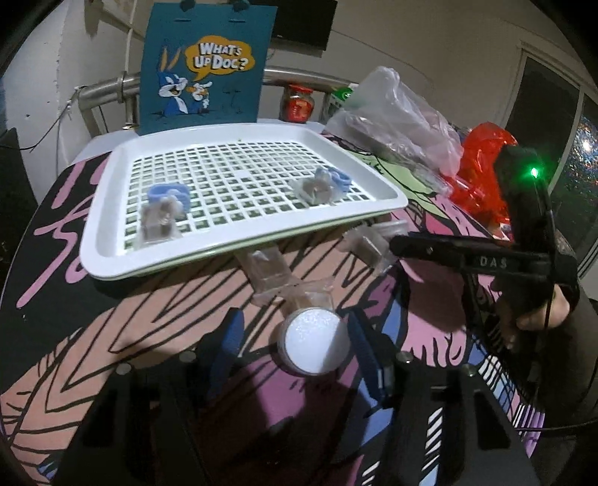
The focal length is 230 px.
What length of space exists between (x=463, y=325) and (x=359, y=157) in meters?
0.349

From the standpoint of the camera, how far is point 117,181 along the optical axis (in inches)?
7.05

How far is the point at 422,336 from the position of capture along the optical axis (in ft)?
0.500

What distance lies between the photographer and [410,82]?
169.2cm

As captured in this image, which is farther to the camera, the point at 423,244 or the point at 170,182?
the point at 170,182

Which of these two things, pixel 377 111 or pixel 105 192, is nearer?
pixel 105 192

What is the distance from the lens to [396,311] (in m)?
0.166

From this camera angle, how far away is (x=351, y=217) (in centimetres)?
18.5

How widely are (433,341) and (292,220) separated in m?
0.146

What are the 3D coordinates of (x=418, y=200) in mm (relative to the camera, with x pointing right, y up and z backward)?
(193, 82, -320)

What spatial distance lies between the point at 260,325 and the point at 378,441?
0.106 meters

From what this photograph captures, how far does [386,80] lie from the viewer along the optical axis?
1.099ft

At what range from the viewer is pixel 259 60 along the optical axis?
0.341m

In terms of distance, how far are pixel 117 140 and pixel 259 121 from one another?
327 mm

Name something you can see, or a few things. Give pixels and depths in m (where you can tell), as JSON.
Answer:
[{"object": "white grid tray", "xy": [111, 239], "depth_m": 0.139}, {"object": "red jar", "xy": [296, 106], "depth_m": 0.487}, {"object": "red bag", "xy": [482, 164], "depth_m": 0.319}, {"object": "clear plastic bag", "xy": [395, 116]}, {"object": "teal cartoon tote bag", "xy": [205, 67], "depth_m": 0.314}, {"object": "white cap", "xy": [312, 340], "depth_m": 0.115}]

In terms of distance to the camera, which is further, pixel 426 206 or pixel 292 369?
pixel 426 206

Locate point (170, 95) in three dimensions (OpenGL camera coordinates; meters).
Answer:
(-0.245, 0.306, -0.319)

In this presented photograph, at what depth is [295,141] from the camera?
36.4 centimetres
